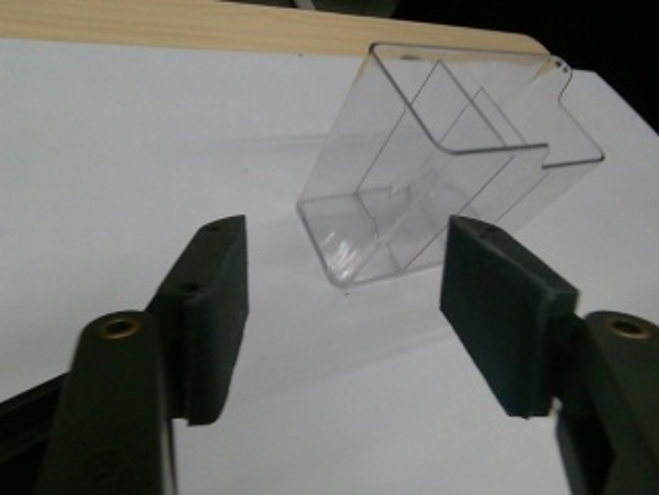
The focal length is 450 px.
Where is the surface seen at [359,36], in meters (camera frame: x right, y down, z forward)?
(0.028, -0.201, 0.426)

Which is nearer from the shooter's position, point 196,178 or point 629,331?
point 629,331

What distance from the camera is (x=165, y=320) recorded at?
0.075m

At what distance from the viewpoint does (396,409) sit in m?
0.208

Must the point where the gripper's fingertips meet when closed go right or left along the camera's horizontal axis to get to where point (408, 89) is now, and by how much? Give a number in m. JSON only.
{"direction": "right", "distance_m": 0.029}

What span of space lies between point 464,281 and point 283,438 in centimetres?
11.9

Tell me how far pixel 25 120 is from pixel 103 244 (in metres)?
0.085

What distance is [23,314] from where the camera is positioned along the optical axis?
0.566 feet

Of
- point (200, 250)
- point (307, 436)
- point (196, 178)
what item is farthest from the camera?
point (196, 178)

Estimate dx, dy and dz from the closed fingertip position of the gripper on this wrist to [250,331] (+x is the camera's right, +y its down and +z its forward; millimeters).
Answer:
(-43, 36, 92)

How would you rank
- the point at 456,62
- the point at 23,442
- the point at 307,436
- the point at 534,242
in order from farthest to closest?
the point at 534,242 > the point at 456,62 > the point at 307,436 > the point at 23,442

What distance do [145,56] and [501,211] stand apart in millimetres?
234

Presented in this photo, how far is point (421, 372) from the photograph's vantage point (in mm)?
223

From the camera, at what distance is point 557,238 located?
32.5cm

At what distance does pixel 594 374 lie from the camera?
0.219 ft

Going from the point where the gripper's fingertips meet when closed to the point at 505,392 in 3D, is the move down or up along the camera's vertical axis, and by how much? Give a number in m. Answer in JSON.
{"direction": "down", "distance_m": 0.026}

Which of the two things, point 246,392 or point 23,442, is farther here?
point 246,392

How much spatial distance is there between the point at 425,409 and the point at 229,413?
92 mm

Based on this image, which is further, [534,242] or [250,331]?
[534,242]

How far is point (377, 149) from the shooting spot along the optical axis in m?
0.184

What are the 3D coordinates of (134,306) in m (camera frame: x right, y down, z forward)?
(-0.084, 0.025, 0.191)

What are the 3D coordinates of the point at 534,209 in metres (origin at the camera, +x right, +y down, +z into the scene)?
(0.114, -0.021, 0.251)

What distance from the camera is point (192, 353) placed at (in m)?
0.075

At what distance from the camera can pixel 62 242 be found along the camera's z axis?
19.4cm

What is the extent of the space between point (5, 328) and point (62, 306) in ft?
0.069

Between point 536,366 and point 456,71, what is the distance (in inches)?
6.77

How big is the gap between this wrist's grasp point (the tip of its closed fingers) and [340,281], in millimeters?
123
